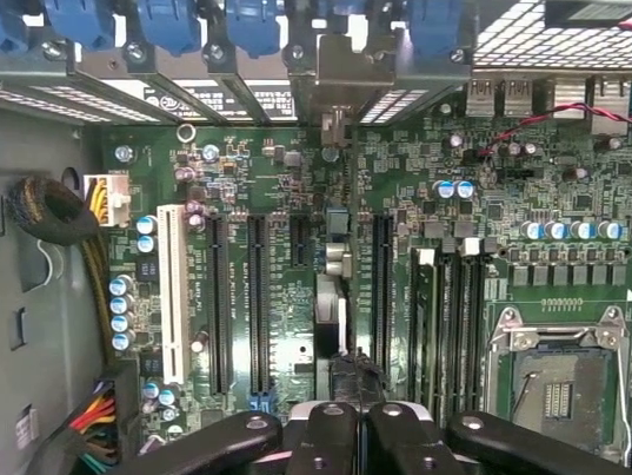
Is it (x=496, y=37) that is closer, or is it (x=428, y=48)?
(x=428, y=48)

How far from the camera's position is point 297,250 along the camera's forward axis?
229 millimetres

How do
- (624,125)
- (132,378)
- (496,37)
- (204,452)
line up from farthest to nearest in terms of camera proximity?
1. (132,378)
2. (624,125)
3. (496,37)
4. (204,452)

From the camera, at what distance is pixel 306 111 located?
0.608 feet

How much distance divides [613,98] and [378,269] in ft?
0.427

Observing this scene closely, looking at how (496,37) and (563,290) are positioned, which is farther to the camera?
(563,290)

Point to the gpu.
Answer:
(336, 294)

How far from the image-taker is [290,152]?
0.225m

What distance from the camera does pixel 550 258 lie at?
9.14 inches

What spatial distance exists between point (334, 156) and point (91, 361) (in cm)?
15.4

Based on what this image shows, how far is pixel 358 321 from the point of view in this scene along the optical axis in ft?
0.767

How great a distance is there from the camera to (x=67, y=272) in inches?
8.25

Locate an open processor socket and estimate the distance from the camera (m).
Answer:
[556, 384], 0.239 m

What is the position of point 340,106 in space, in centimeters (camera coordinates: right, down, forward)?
(0.9, -4.5, 16.0)

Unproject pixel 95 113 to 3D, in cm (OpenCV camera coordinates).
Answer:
(-8.7, -4.9, 18.4)

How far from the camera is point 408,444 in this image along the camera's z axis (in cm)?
9.2

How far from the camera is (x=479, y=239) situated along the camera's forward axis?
0.710 ft

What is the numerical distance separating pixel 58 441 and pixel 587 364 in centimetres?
25.1

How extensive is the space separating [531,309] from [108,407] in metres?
0.211
